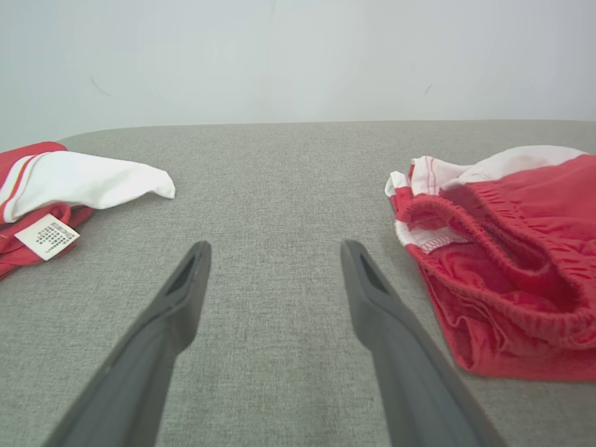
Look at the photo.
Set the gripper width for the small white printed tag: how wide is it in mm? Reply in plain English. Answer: About 27 mm, judging by the image.
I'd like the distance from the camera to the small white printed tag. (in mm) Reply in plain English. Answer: Maybe 220 mm.
